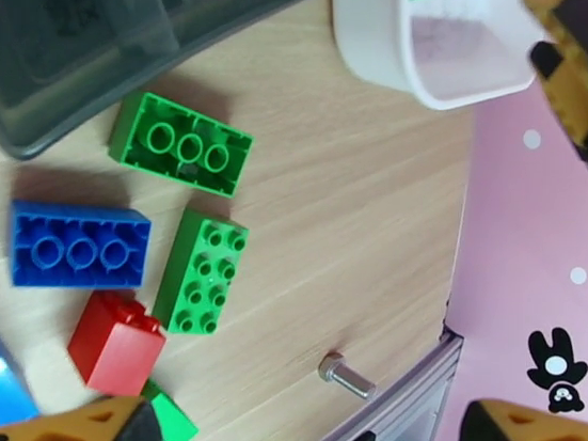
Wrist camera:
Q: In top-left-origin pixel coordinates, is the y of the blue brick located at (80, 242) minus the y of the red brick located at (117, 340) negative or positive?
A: negative
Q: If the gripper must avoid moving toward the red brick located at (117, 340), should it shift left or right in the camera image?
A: right
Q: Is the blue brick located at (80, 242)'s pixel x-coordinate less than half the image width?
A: yes
